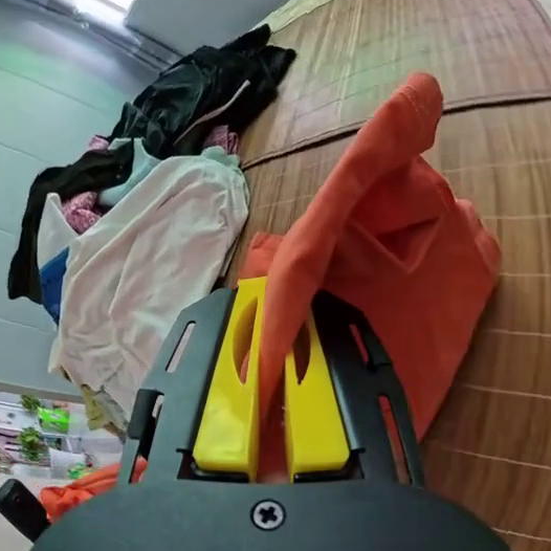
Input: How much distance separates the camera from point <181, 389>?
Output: About 7.3 centimetres.
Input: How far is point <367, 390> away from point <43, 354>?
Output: ~235.2 centimetres
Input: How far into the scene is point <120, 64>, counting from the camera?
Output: About 196.0 centimetres from the camera.
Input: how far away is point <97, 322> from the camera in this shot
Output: Approximately 57.1 centimetres.
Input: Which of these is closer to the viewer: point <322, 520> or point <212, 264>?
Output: point <322, 520>
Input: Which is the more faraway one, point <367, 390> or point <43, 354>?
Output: I think point <43, 354>.
